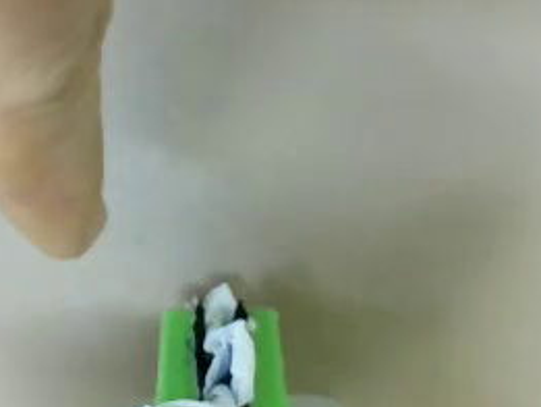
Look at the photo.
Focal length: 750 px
Pixel (112,125) lies at roughly 15.1 cm from the camera.
Measured in 3D, the distance from pixel (133,152) to pixel (436,52) is 6.5 cm.
Pixel (504,55) has a depth from the camera of 15.0 cm.
The distance between the lens and pixel (436,52) is 15.0 cm.
The estimated depth of pixel (48,372) from the camera is 15.9 cm.
